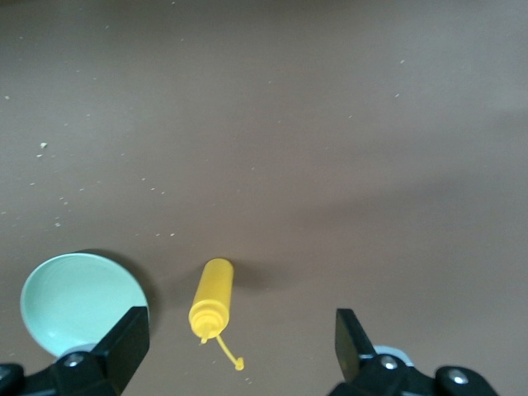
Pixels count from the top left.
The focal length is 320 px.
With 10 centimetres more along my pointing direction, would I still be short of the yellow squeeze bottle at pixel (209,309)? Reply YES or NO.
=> YES.
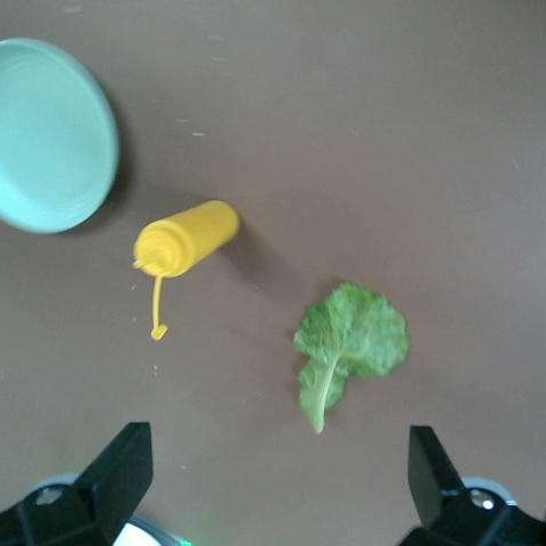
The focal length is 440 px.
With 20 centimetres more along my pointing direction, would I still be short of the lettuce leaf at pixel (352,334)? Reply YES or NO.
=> YES.
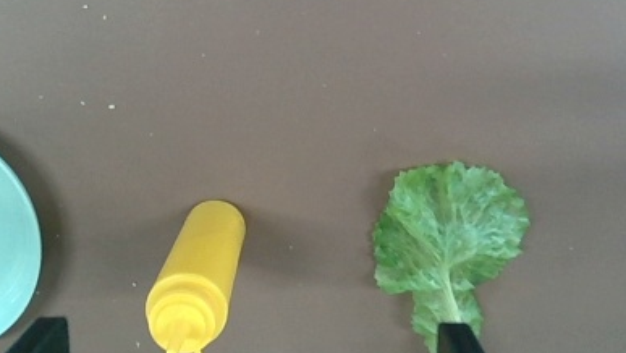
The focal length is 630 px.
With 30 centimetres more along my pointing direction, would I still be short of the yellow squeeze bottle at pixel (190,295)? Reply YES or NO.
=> NO.
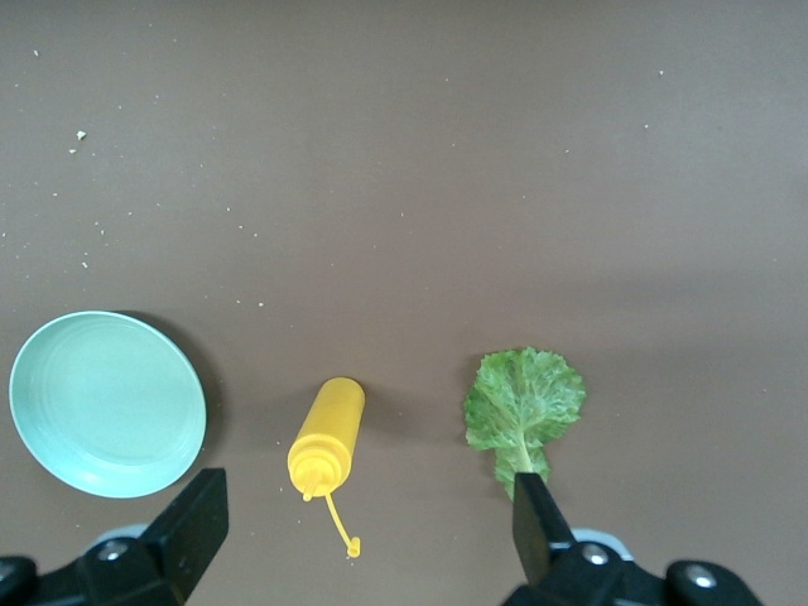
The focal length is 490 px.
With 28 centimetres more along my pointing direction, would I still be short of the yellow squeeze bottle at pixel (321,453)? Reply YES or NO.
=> NO.
